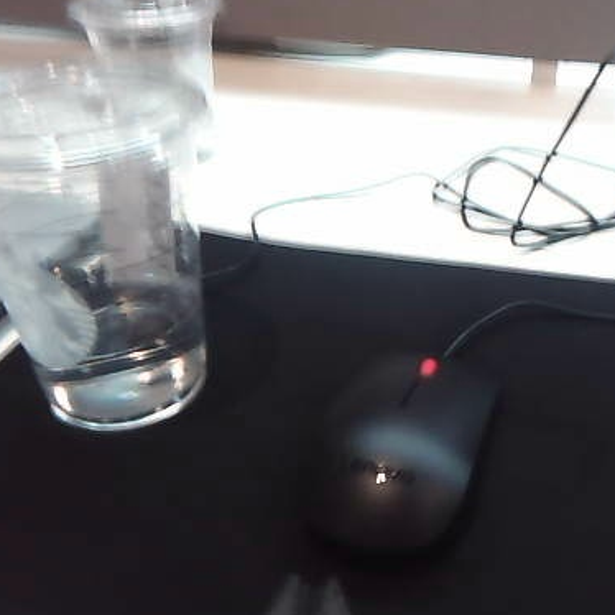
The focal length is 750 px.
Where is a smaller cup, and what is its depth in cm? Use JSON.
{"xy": [152, 22], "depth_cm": 44.9}
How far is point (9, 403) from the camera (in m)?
0.31
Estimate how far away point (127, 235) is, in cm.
25.7
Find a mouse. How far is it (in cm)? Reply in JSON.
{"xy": [388, 474], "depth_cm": 24.9}
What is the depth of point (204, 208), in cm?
47.3
